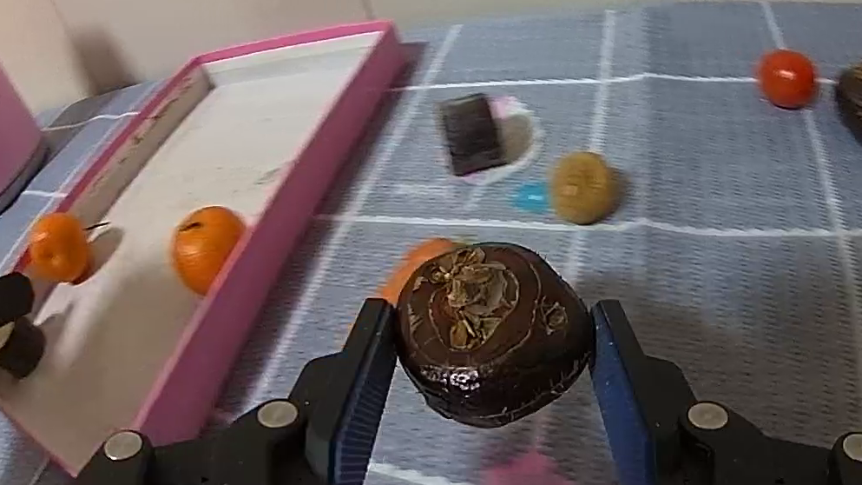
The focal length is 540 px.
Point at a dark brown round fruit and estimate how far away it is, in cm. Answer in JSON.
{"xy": [495, 335], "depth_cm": 10.4}
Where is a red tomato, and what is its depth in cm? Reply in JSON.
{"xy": [787, 79], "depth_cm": 21.6}
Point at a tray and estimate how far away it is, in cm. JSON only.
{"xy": [286, 227], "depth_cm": 22.0}
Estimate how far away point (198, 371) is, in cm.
16.3
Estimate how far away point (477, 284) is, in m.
0.112
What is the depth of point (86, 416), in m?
0.171
